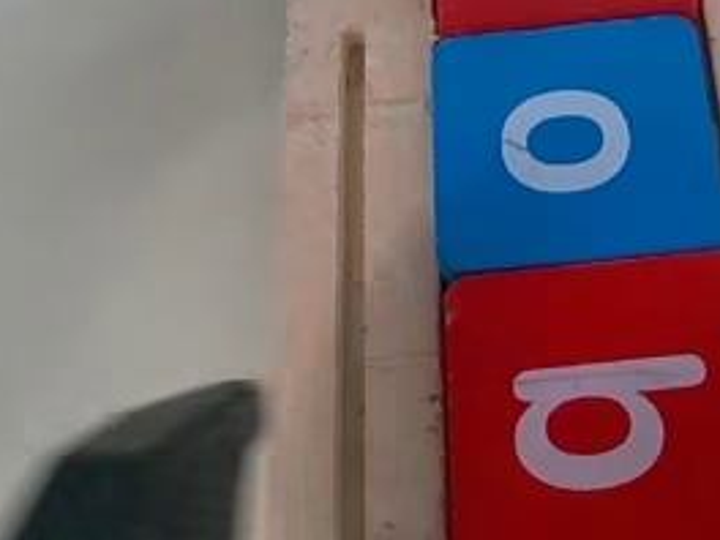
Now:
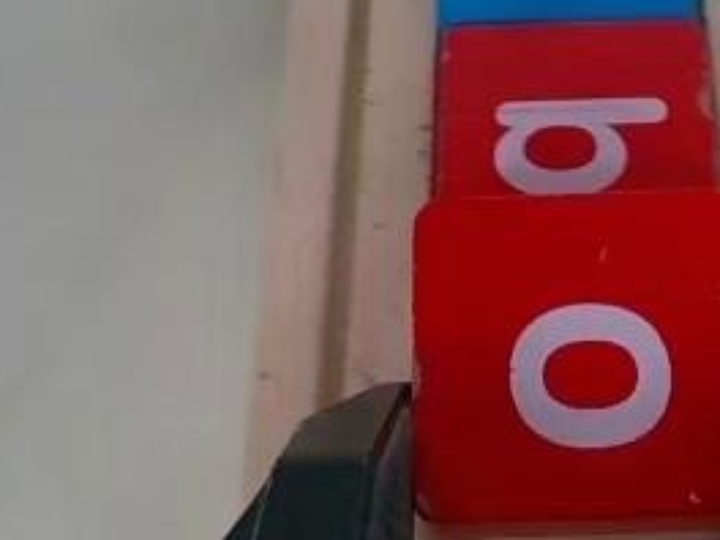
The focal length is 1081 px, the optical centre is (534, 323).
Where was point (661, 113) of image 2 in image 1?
moved
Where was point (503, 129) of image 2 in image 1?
moved
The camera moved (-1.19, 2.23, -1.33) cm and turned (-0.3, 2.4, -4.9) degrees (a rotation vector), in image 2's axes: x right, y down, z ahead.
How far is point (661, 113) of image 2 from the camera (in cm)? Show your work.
Match in image 1: it moved, so can't triangulate
Depth ≈ 11.8 cm
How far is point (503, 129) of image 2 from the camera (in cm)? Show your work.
Match in image 1: it moved, so can't triangulate
Depth ≈ 11.8 cm
